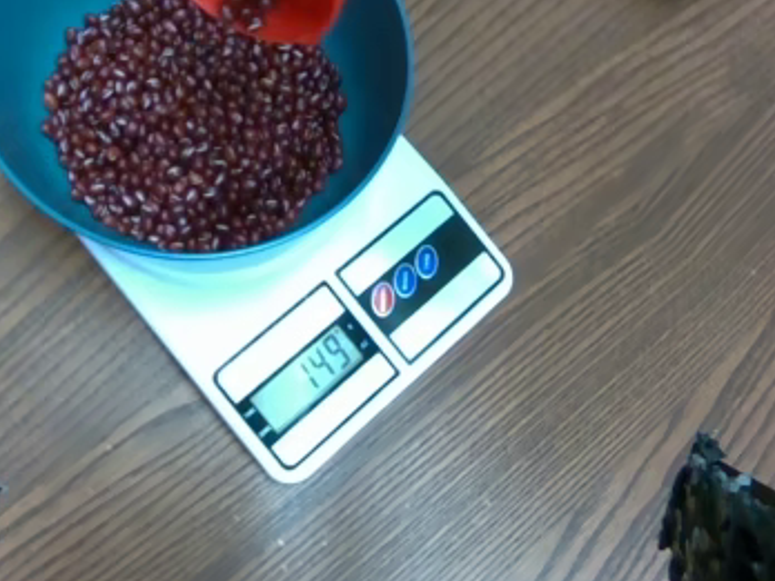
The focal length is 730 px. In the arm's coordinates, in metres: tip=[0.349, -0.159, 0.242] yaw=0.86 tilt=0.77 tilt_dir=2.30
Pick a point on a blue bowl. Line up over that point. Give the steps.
Blue bowl: at (10, 12)
Going straight down, the gripper lands at: (259, 472)
Offset right in the image ≈ -0.107 m
Offset up in the image ≈ 0.170 m
Image right, in the arm's axes = (cos(yaw), sin(yaw)) = (cos(0.86), sin(0.86)) = (0.652, 0.758)
Image up, in the arm's axes = (-sin(yaw), cos(yaw)) = (-0.758, 0.652)
Move = offset right · image right + offset up · image up = -0.107 · (0.652, 0.758) + 0.170 · (-0.758, 0.652) = (-0.199, 0.030) m
Target = tip + move = (0.349, -0.159) + (-0.199, 0.030) = (0.150, -0.129) m
Length of the move = √((-0.199)² + 0.030²) = 0.201 m
Already lined up (within 0.02 m)? 0.201 ≥ 0.02, so no
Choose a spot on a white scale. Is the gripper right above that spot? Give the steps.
White scale: at (364, 343)
Going straight down, the gripper lands at: (259, 472)
Offset right in the image ≈ 0.045 m
Offset up in the image ≈ 0.057 m
Image right, in the arm's axes = (cos(yaw), sin(yaw)) = (cos(0.86), sin(0.86)) = (0.652, 0.758)
Image up, in the arm's axes = (-sin(yaw), cos(yaw)) = (-0.758, 0.652)
Move = offset right · image right + offset up · image up = 0.045 · (0.652, 0.758) + 0.057 · (-0.758, 0.652) = (-0.014, 0.071) m
Target = tip + move = (0.349, -0.159) + (-0.014, 0.071) = (0.335, -0.088) m
Length of the move = √((-0.014)² + 0.071²) = 0.072 m
Lined up (within 0.02 m)? 0.072 ≥ 0.02, so no
